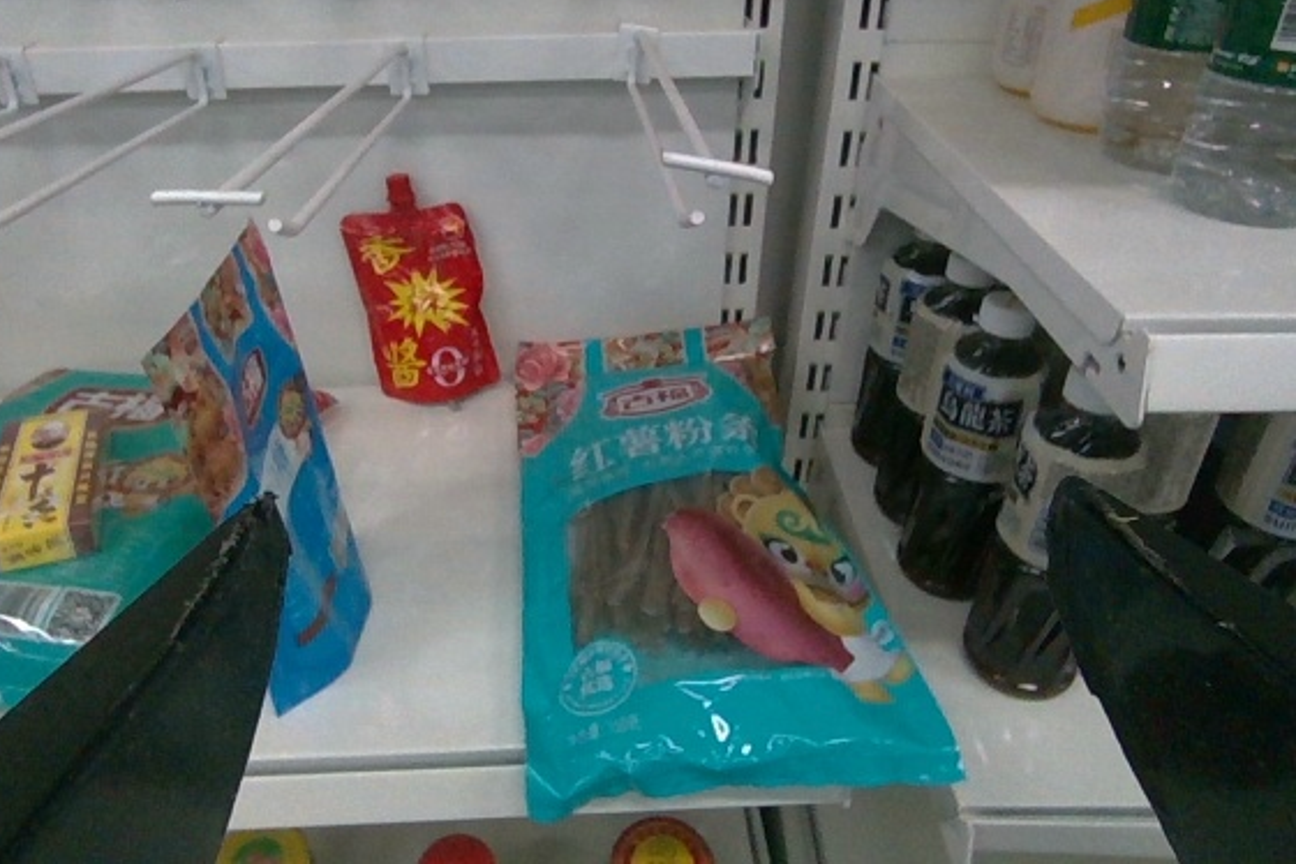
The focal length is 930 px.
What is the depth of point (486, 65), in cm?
60.0
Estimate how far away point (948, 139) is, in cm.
52.0
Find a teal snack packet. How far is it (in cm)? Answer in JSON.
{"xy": [710, 564], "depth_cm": 49.6}
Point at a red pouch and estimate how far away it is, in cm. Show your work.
Position in the image: (423, 296)
Opposite edges: (392, 174), (451, 399)
Span in pixels = √((451 − 392)² + (399 − 174)²) = 233 px
Physical span ≈ 17.7 cm
Distance = focal length × physical span / span in pixels = 930 × 17.7 / 233 = 70.6 cm
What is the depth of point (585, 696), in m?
0.450
